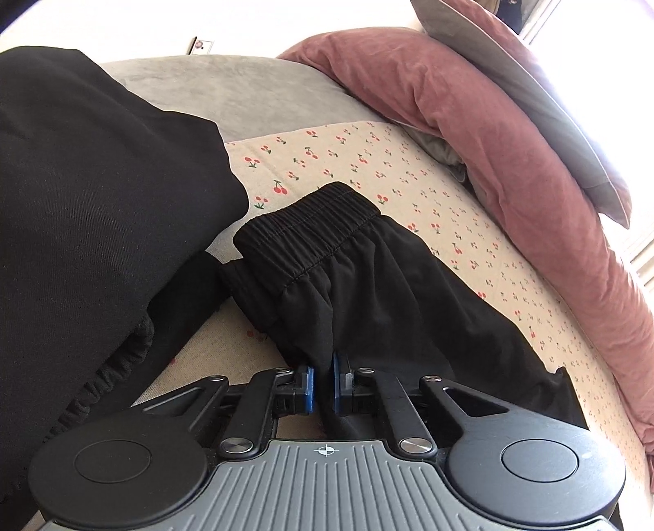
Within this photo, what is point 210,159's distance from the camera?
18.0 centimetres

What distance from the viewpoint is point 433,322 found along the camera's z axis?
17.2cm

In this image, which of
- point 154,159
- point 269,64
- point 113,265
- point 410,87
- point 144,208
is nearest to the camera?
point 113,265

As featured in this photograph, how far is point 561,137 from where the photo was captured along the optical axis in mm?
425

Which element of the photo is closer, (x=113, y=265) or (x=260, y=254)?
(x=113, y=265)

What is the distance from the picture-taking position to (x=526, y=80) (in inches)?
15.81

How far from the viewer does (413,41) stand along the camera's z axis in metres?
0.447

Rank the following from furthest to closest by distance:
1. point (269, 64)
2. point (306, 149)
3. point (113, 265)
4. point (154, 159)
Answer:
point (269, 64), point (306, 149), point (154, 159), point (113, 265)

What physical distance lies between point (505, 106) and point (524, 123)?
47 mm

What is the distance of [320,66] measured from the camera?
49.1cm

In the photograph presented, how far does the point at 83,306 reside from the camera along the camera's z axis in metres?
0.073

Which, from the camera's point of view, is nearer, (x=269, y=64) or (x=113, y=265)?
(x=113, y=265)

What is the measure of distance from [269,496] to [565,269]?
581 millimetres

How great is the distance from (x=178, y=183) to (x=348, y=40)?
1.798ft

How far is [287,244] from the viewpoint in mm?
150

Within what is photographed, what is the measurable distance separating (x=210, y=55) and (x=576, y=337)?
2.619 ft

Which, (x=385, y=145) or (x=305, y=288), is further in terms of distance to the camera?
(x=385, y=145)

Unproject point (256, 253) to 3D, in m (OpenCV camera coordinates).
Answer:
(-0.034, -0.014, 0.142)

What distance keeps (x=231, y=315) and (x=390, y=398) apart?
11.4cm

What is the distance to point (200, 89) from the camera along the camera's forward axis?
0.274m

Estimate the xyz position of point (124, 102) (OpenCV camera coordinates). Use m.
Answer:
(-0.151, -0.133, 0.158)

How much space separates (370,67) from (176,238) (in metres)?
0.522

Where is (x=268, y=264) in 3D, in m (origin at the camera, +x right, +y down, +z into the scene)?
(-0.028, -0.009, 0.141)
